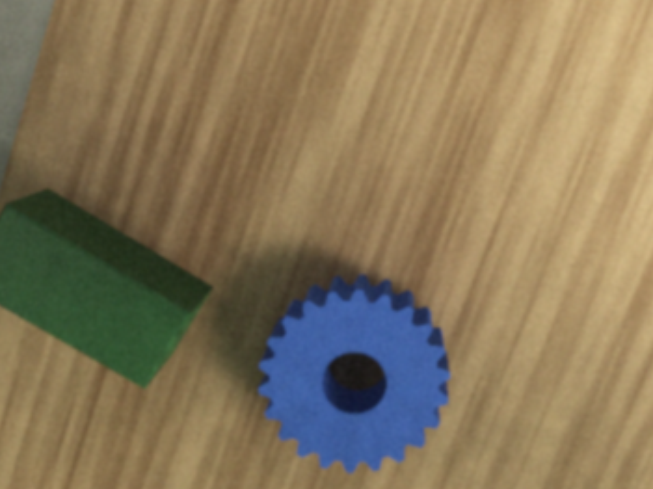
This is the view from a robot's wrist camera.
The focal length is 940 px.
<question>What's the distance between the block at pixel <86, 285> and pixel <319, 478>?</question>
<answer>3.5 inches.</answer>
<question>From where this photo was taken, how far away is the gear at pixel <345, 409>?</question>
<answer>9.9 inches.</answer>
<question>Please report the distance between the lens and pixel <343, 266>.</question>
<answer>10.3 inches.</answer>
<question>does the block at pixel <86, 285> exceed 4 inches in distance from the camera
(yes/no)</question>
<answer>Yes.</answer>
<question>In three-dimensional space, how far apart are the gear at pixel <345, 409> and pixel <343, 266>?</question>
<answer>1.5 inches.</answer>
